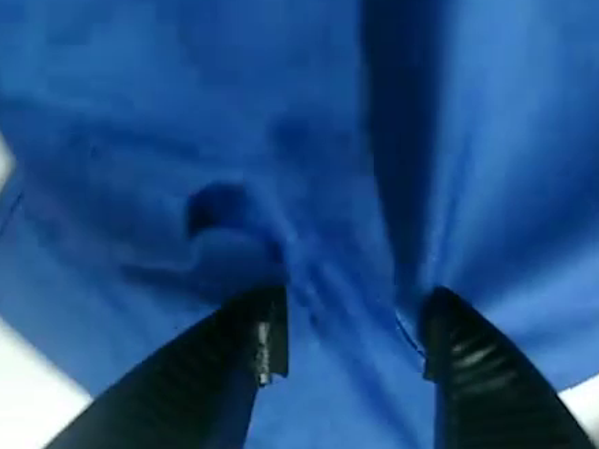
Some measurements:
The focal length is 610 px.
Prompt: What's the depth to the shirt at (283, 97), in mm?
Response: 121

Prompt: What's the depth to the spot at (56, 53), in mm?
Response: 116

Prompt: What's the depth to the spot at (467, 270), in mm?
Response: 130

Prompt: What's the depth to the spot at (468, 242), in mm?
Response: 129

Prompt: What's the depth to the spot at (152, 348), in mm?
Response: 138

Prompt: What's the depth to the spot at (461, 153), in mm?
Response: 121

